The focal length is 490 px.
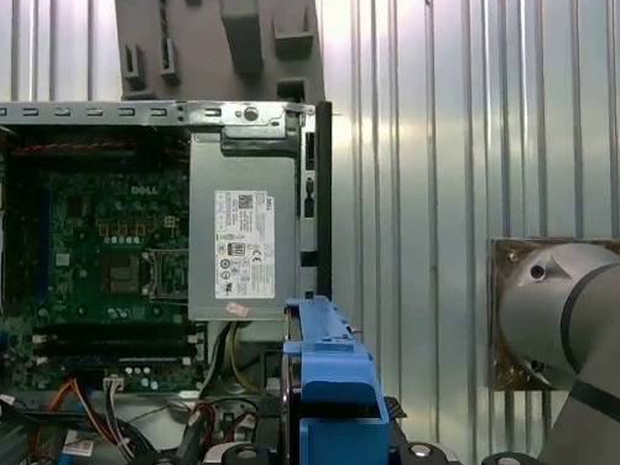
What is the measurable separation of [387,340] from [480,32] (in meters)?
0.35

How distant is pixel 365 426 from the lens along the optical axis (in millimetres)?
119

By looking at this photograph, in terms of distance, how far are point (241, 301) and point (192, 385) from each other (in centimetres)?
18.7

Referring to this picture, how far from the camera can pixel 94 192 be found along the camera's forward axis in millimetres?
486

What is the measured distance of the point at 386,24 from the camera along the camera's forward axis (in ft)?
1.73

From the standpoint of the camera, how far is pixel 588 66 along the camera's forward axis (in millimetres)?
537

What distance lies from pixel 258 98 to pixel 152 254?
19.2cm

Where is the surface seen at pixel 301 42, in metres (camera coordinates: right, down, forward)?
(-0.009, -0.190, 0.489)

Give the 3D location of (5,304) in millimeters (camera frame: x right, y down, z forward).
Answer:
(-266, 63, 416)

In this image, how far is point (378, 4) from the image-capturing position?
528mm

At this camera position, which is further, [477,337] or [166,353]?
[477,337]

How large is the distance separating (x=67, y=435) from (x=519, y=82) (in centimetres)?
57.4

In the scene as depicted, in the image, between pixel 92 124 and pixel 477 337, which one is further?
pixel 477 337

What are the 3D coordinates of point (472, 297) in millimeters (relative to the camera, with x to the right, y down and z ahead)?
(172, 69, 526)

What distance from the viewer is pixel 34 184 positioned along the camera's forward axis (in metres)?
0.46

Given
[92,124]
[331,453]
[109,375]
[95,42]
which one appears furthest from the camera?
[95,42]

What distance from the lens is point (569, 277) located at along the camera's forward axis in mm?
450

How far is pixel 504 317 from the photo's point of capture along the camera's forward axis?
0.51m

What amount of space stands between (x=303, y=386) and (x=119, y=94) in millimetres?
470

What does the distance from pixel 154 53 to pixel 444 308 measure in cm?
40.5

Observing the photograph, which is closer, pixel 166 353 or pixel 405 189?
pixel 166 353

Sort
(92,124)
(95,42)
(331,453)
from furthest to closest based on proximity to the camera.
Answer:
(95,42) > (92,124) > (331,453)

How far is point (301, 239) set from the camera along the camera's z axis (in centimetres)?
34.6
